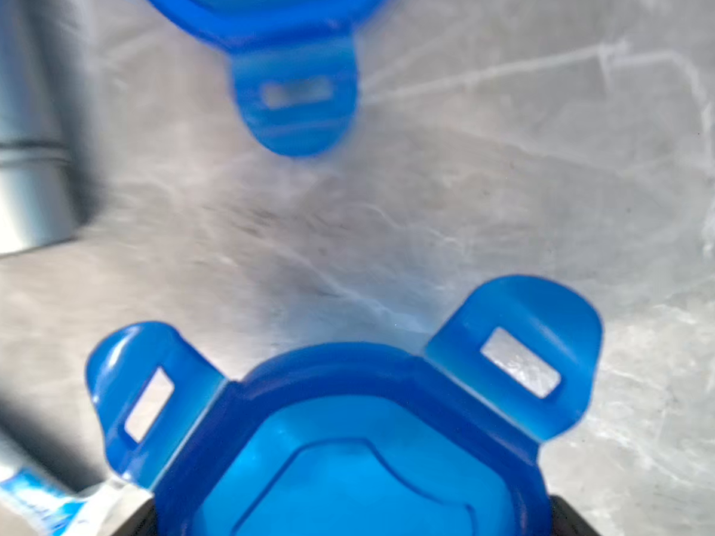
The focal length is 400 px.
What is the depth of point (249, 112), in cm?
10.7
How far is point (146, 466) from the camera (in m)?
0.081
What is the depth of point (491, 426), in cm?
8.0
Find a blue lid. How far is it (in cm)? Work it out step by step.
Pixel: (344, 476)
Opposite edges: (115, 470), (537, 466)
Size in pixels = √((537 - 115)² + (470 - 466)²) = 422 px
Actual size ≈ 8.6 cm
Depth = focal length · actual size / size in pixels = 400 · 8.6 / 422 = 8.2 cm
